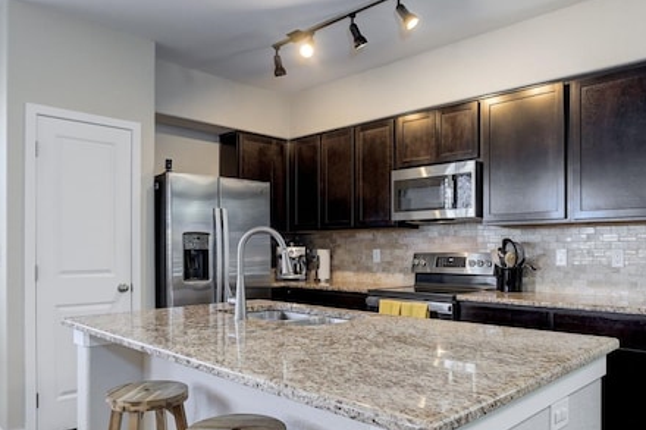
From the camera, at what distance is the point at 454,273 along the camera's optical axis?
12.8 ft

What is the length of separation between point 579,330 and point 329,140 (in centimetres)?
271

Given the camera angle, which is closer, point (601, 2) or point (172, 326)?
point (172, 326)

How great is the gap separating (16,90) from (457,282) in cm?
323

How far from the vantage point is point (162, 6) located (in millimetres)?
3341

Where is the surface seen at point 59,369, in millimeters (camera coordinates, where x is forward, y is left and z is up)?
(3337, 1697, -1000)

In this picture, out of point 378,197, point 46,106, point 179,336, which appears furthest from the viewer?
point 378,197

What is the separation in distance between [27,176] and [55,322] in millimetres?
934

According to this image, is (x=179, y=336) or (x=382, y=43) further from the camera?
(x=382, y=43)

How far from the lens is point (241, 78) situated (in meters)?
4.68

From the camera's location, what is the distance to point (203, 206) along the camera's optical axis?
390 centimetres

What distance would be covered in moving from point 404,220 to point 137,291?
2.04m

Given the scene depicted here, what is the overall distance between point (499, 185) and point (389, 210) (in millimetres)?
957

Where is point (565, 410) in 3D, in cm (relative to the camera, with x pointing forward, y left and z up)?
(135, -67, -54)

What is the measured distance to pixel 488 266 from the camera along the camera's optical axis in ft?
12.2

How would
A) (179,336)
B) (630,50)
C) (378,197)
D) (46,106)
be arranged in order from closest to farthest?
(179,336), (630,50), (46,106), (378,197)

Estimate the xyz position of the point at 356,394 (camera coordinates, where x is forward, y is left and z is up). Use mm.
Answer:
(1041, -69, -373)

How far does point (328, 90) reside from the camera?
4791 mm

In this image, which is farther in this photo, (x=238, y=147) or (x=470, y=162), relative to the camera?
(x=238, y=147)

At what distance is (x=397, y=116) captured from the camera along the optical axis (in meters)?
4.12

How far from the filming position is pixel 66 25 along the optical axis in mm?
3521

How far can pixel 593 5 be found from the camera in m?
3.07

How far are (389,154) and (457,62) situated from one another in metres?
0.84
